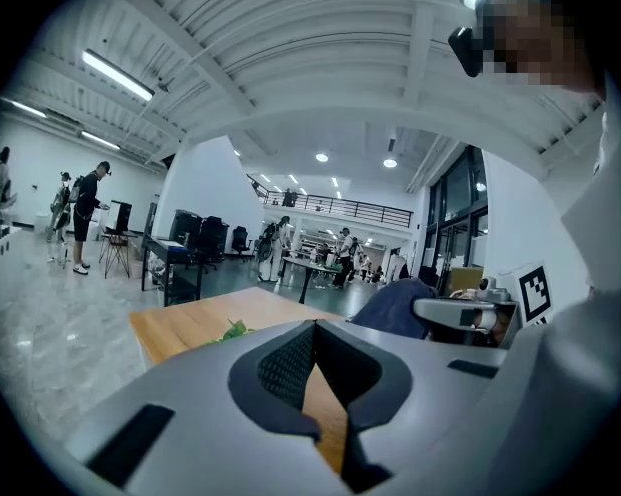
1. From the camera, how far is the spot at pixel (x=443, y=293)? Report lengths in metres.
3.102 m from the camera.
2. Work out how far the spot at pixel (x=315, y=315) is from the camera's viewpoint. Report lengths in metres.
Estimated at 1.052 m.
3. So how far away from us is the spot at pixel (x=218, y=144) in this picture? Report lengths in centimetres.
About 308.1 cm.
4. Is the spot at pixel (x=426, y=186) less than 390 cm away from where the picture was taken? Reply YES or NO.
NO
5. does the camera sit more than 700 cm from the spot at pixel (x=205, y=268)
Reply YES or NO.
NO
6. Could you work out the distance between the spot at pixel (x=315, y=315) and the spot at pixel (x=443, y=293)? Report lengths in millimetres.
It comes to 4069 mm.
